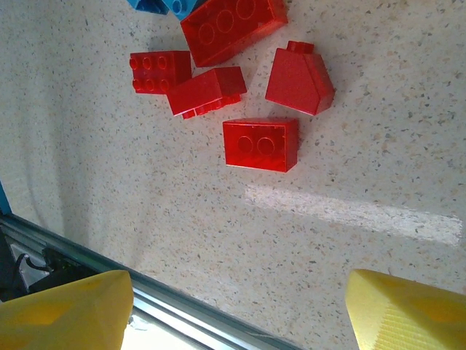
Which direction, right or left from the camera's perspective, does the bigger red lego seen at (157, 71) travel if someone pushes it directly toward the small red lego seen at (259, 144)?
right
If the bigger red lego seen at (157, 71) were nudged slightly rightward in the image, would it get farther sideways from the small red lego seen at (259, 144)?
no
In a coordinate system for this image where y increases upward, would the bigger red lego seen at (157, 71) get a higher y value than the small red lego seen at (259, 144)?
yes
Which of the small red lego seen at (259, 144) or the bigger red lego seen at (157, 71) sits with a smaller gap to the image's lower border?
the small red lego
